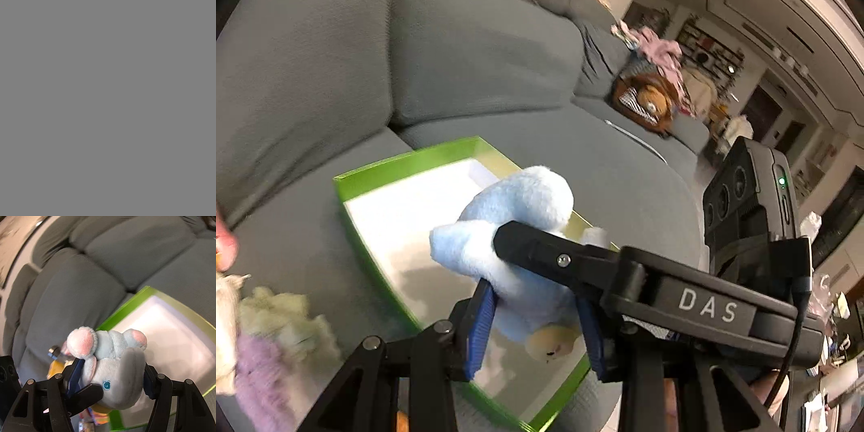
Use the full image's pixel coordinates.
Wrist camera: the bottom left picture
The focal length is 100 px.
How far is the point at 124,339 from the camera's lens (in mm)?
102

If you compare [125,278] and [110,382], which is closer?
[110,382]

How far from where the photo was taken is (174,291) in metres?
0.258

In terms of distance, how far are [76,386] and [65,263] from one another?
47.9 centimetres

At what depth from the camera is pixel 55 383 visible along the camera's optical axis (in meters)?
0.064

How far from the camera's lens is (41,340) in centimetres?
49.6

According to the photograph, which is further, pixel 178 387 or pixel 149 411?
pixel 149 411

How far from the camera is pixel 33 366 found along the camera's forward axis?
571 millimetres

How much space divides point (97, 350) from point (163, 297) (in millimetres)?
187

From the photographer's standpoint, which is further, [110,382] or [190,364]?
[190,364]

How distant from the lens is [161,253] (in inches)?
13.44

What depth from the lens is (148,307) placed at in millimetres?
275

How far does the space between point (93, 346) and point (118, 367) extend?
3.0 centimetres

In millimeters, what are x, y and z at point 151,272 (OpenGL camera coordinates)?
(190, 231, -390)

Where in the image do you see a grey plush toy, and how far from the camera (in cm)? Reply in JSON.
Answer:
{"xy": [119, 365], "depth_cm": 8.6}

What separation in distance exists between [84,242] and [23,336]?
0.799 meters

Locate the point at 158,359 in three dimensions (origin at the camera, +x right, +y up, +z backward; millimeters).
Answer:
(100, -70, -176)

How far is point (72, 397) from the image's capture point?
2.67 inches
